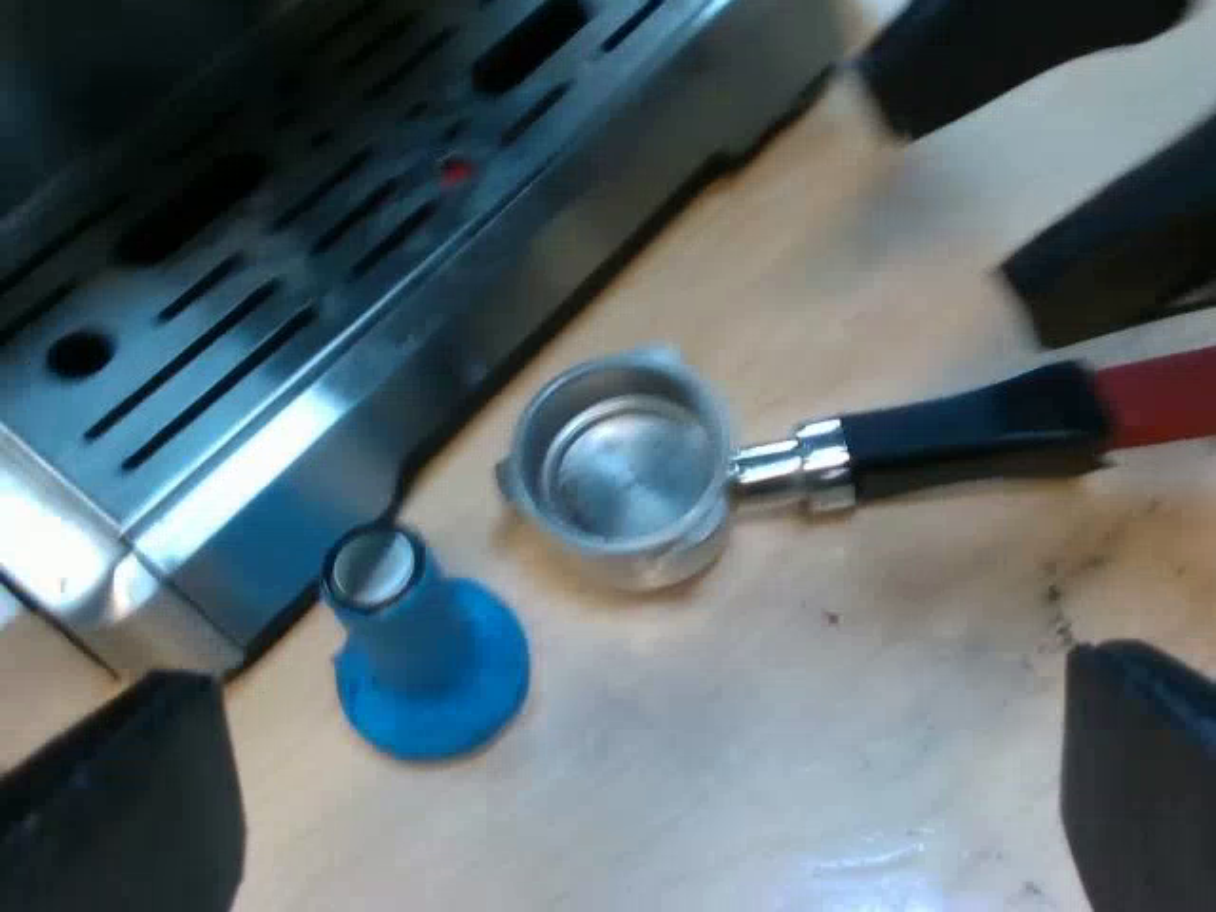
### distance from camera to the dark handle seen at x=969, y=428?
31.2 cm

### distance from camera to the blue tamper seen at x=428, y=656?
27.4 cm

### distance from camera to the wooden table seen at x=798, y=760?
29.6 cm

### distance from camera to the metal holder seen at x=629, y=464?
32.2 cm

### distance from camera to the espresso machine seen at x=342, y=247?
32.4 cm

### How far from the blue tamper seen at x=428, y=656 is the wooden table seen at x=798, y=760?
9.9 cm

